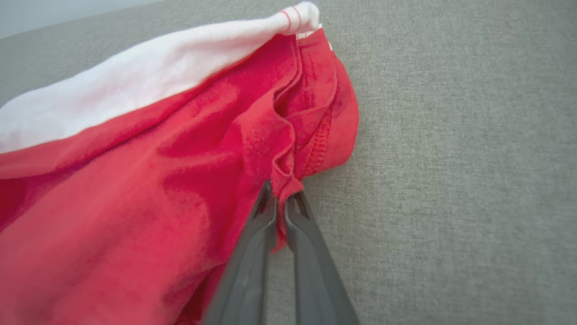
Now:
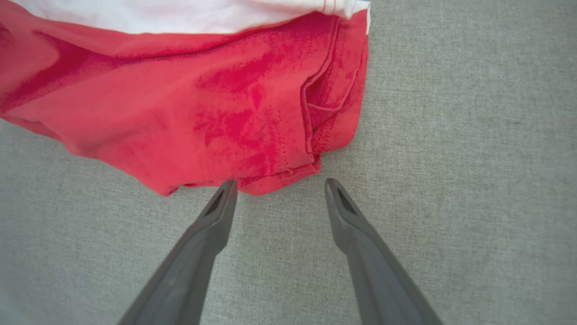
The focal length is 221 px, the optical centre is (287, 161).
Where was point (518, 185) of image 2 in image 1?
out of view
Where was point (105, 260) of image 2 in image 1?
out of view
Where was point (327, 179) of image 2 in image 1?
moved
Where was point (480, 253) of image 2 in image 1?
out of view
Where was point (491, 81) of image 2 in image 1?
out of view
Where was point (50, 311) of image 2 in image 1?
out of view
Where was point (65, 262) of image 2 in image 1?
out of view
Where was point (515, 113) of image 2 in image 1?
out of view
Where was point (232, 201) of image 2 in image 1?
moved
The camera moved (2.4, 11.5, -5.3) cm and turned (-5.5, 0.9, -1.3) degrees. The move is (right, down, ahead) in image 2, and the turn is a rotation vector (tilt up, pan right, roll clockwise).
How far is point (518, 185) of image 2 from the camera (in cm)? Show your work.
Same point in image 1: out of view, so can't triangulate
Depth ~ 11.2 cm
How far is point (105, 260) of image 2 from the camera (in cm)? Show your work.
Same point in image 1: out of view, so can't triangulate
Depth ~ 14.8 cm
